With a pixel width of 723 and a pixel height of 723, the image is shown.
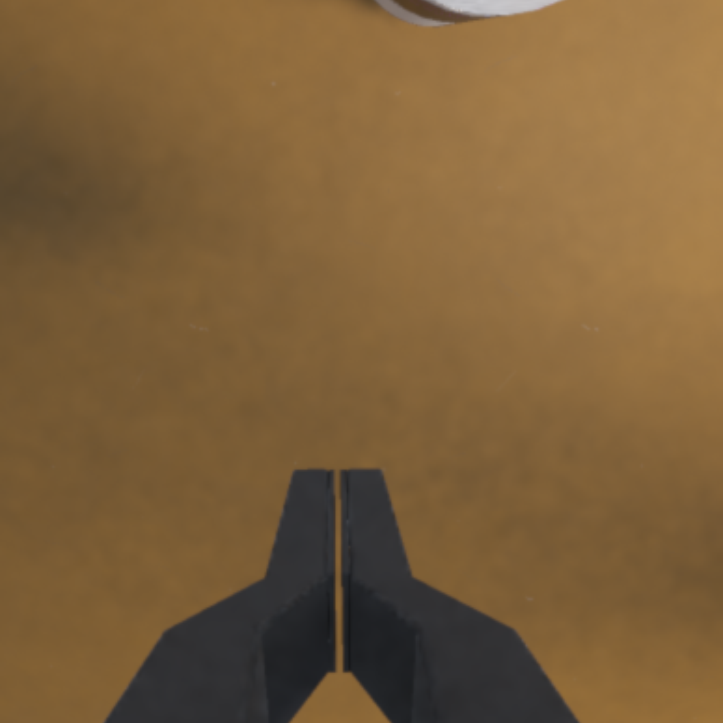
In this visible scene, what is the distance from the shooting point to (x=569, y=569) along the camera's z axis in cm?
36.4

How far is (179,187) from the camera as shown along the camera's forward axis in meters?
0.25

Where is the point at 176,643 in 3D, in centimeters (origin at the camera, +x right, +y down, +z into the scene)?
(-1.9, 2.9, 5.9)

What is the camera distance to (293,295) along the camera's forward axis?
0.913 ft

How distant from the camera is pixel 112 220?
0.855 ft

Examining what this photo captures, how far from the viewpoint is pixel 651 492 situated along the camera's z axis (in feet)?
1.10

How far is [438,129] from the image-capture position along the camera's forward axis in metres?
0.25

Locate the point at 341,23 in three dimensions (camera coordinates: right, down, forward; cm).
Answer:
(-0.8, -12.7, 22.8)

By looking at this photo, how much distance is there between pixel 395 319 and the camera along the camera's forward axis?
0.28 meters

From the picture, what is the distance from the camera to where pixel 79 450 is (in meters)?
0.32

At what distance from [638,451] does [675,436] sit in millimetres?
19

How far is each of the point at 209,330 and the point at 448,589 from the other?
0.728 ft

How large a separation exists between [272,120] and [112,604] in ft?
1.05

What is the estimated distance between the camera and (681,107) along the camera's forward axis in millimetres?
244

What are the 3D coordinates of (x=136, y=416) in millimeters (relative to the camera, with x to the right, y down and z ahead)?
(-120, 29, 309)
